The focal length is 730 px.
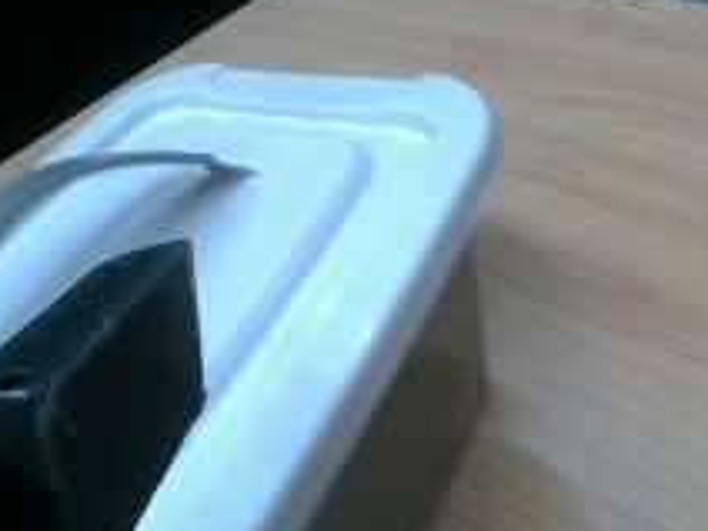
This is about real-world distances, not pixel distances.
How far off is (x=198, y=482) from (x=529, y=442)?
6.43 inches

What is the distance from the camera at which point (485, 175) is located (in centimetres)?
22.3

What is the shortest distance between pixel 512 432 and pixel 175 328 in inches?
8.97

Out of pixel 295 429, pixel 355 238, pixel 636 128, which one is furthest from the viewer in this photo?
pixel 636 128

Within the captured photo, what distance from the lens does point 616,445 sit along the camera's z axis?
27.6cm

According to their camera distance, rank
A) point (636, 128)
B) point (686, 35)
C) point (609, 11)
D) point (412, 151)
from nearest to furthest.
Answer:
point (412, 151)
point (636, 128)
point (686, 35)
point (609, 11)

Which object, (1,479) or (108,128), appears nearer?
(1,479)

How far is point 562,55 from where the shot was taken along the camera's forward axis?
47.6 cm

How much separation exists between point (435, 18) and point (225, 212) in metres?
0.384

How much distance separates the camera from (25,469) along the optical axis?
0.220ft

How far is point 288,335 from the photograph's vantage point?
18.9 cm

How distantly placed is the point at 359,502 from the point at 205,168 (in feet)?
0.469

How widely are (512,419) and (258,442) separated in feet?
0.522

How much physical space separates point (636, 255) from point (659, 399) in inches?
3.19

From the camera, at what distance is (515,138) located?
42.7 cm

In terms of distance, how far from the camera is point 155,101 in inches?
11.66

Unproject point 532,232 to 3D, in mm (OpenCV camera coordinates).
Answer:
(92, -17, 368)

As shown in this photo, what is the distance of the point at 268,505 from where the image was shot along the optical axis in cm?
15.6

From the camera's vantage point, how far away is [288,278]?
0.678 feet

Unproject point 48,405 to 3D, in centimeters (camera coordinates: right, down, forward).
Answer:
(-2.7, 1.2, 6.6)

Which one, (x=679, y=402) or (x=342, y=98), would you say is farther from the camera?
(x=679, y=402)

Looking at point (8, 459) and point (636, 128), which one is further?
point (636, 128)

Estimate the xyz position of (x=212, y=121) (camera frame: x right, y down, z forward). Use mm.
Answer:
(-54, -56, 284)
